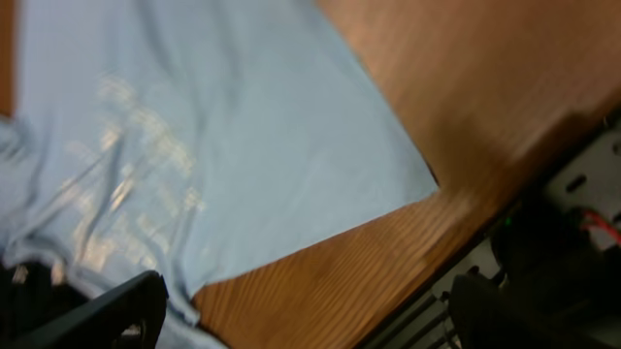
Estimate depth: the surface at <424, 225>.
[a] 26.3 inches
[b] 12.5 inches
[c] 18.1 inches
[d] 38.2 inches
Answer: [b] 12.5 inches
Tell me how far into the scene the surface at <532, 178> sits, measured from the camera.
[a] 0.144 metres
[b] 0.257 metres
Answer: [b] 0.257 metres
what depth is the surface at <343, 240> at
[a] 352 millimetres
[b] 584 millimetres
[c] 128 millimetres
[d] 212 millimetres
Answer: [a] 352 millimetres
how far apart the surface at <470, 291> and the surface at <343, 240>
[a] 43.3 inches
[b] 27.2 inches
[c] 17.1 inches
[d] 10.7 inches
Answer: [d] 10.7 inches
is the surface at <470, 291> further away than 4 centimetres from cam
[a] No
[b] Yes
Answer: [b] Yes
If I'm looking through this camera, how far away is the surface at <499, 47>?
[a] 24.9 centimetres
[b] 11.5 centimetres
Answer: [a] 24.9 centimetres
